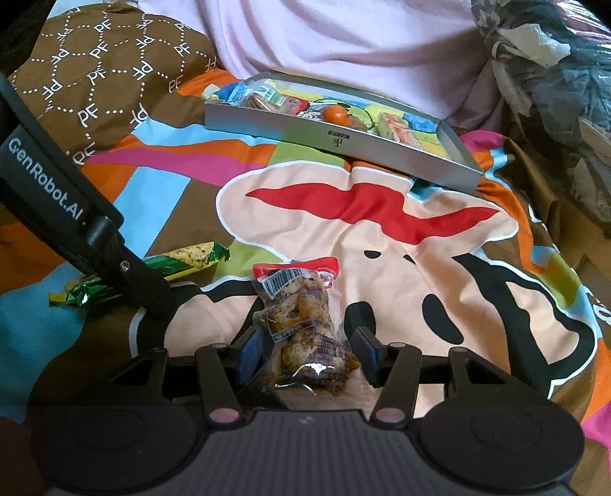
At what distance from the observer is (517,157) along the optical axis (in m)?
0.314

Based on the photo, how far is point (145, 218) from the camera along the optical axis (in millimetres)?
218

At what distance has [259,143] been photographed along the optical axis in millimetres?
297

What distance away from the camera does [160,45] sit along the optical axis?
0.930ft

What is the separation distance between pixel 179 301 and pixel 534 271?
12.91 inches

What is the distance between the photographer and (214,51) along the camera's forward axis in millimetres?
378

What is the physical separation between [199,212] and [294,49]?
1.318 feet

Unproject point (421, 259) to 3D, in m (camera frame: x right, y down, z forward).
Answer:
(0.105, -0.006, 0.248)

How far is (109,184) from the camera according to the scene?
0.714 feet

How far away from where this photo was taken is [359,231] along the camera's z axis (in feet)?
0.806

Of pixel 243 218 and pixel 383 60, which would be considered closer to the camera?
pixel 243 218

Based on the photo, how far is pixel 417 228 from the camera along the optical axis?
0.929ft

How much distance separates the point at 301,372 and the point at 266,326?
34 millimetres

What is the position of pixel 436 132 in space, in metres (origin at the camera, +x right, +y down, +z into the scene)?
(0.241, -0.249, 0.449)

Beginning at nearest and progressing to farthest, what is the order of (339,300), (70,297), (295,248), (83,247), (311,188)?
1. (83,247)
2. (70,297)
3. (339,300)
4. (295,248)
5. (311,188)

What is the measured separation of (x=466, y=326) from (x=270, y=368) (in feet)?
0.465

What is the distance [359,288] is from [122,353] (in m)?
0.168

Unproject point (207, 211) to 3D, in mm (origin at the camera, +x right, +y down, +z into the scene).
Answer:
(-90, -49, 241)

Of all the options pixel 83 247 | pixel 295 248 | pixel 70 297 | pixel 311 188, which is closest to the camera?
pixel 83 247

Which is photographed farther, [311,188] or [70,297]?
[311,188]

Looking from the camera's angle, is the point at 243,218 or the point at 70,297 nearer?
the point at 70,297

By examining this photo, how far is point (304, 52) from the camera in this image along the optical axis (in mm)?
417
